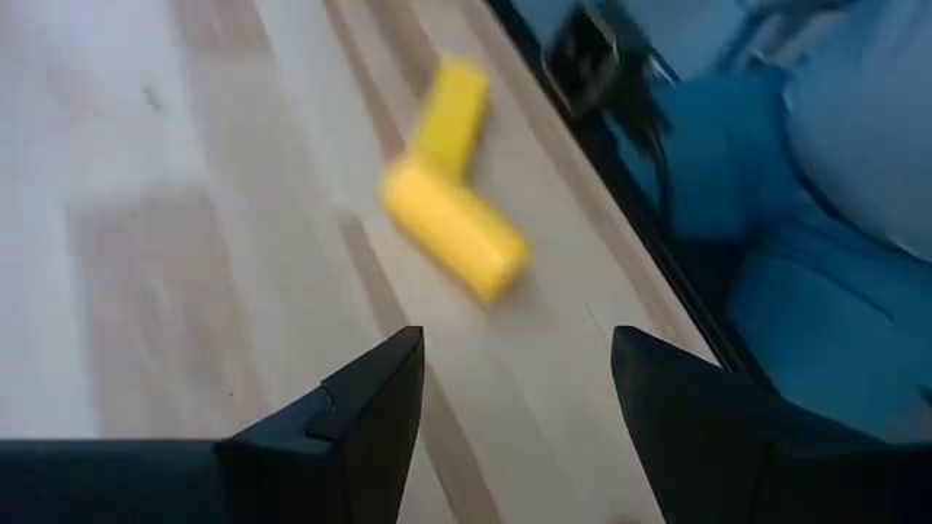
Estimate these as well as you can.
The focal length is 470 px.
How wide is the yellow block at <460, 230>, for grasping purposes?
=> around 2.9 cm
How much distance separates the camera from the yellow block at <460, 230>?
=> around 17.9 cm
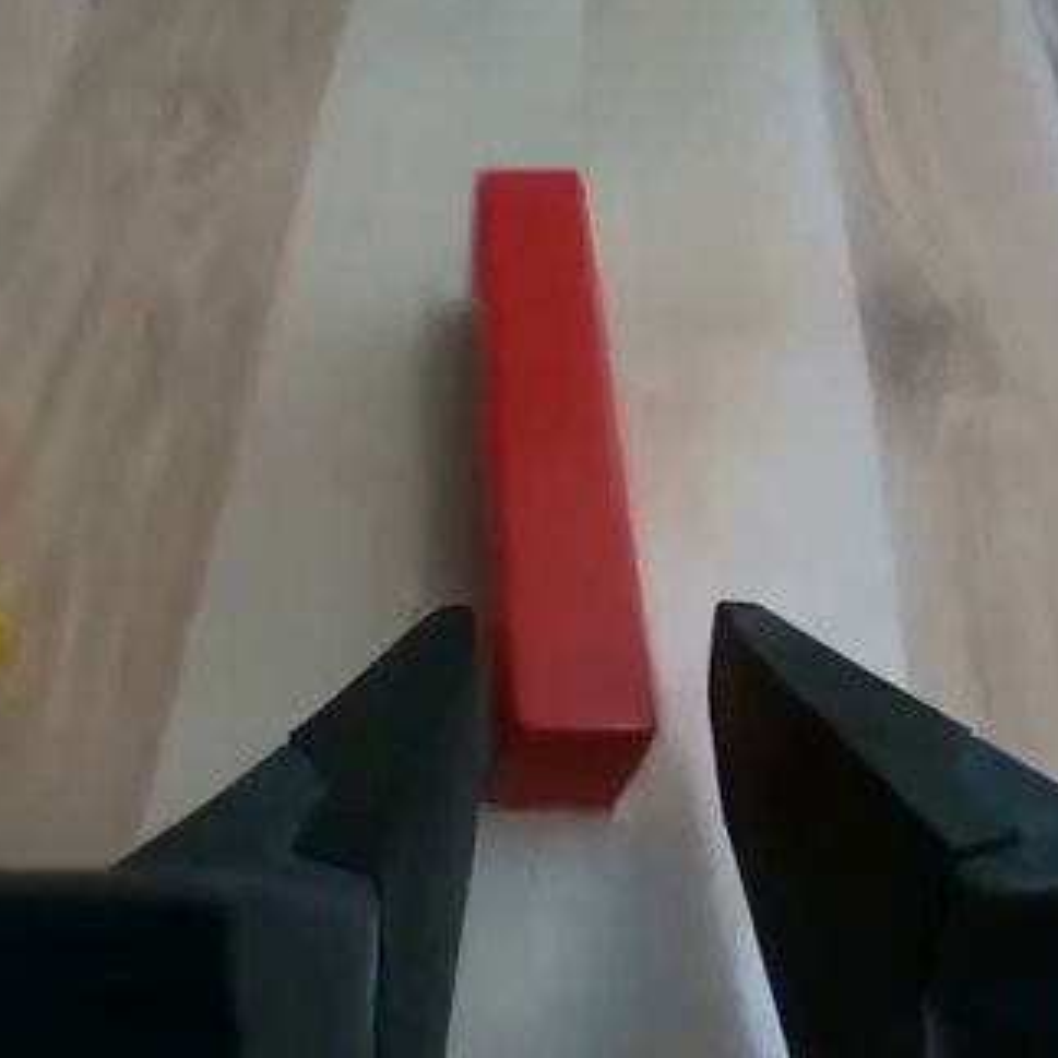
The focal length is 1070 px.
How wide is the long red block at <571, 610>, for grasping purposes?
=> around 1.5 cm
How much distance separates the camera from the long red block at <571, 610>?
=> around 10.6 cm
